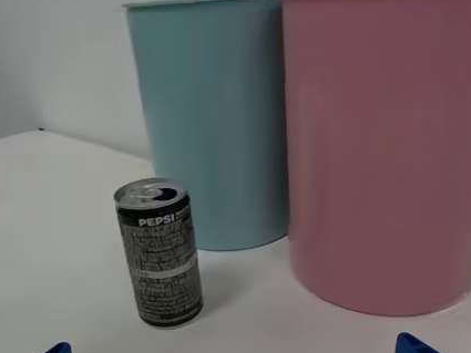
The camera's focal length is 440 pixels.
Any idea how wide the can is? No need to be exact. 0.05m.
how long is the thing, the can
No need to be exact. 0.11m.
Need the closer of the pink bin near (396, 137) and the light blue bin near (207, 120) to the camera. The pink bin.
